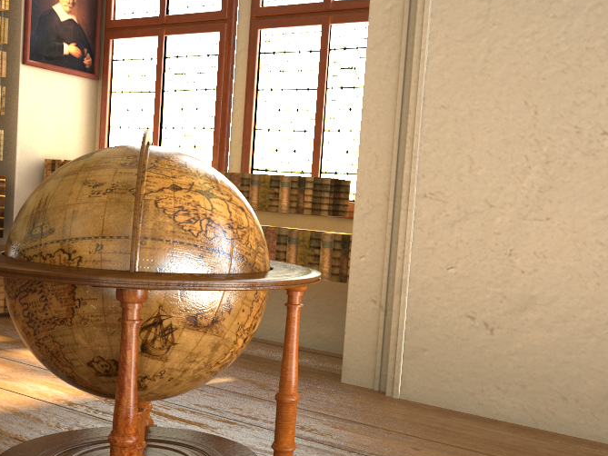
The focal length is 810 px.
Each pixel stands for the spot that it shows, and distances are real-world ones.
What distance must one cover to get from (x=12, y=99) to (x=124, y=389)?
6.20 meters

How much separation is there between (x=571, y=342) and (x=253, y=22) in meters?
4.17

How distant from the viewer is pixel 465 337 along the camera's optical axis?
496 centimetres

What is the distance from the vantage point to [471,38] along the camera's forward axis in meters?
4.99

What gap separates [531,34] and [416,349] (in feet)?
6.78

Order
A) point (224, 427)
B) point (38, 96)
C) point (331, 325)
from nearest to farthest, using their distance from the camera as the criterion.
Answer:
point (224, 427)
point (331, 325)
point (38, 96)

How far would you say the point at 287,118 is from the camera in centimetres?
708

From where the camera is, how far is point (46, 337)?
102 inches

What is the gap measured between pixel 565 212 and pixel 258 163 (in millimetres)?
3325

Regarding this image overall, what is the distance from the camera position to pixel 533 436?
4480mm

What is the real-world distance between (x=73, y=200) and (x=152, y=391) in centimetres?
67

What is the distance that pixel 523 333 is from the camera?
4.73 meters

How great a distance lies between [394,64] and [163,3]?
3316 mm

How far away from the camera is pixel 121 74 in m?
8.36

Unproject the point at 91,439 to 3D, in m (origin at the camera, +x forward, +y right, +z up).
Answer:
(3.20, -0.84, -0.83)

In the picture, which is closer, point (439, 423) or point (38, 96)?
point (439, 423)

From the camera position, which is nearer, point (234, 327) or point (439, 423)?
point (234, 327)

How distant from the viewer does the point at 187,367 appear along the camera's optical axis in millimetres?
2653

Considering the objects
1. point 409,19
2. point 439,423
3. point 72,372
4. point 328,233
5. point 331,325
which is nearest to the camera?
point 72,372

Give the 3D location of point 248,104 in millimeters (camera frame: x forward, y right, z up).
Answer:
(7278, -483, 1093)

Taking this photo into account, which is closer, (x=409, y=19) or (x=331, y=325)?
(x=409, y=19)

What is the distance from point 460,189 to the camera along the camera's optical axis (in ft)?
16.4

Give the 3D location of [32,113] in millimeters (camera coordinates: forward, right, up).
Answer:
(7987, -2573, 1084)
